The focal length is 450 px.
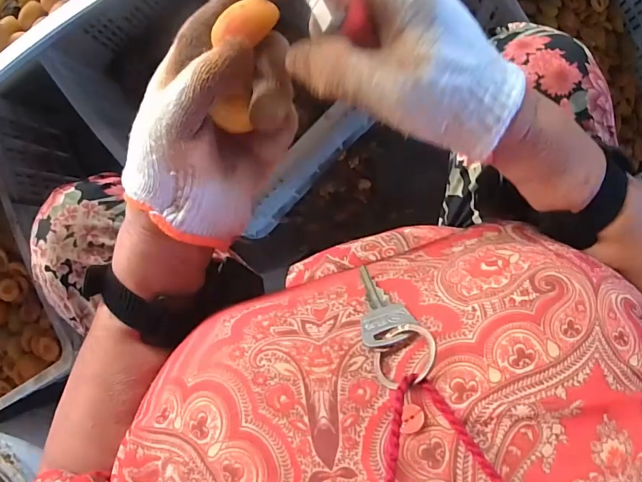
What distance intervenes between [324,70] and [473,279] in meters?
0.120

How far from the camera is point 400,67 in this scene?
0.180m

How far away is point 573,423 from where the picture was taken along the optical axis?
14.5 centimetres

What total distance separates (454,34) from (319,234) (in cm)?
60.7

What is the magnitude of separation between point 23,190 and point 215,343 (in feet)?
2.111

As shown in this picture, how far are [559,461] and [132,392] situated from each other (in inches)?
8.94

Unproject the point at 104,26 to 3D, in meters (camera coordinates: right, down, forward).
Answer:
(-0.437, -0.413, 0.737)

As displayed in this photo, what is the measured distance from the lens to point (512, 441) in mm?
150

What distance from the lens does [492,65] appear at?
0.185m

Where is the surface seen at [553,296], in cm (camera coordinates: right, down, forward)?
(10.5, 2.8, 18.2)

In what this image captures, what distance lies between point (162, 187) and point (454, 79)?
15.5 cm

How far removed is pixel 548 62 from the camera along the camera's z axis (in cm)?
31.0

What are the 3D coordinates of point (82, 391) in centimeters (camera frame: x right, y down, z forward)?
(-15.0, 10.0, 24.3)

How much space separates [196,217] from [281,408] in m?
0.111

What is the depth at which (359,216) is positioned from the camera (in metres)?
0.774

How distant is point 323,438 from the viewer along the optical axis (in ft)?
0.559

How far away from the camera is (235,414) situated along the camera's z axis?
184mm

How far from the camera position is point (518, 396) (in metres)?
0.158
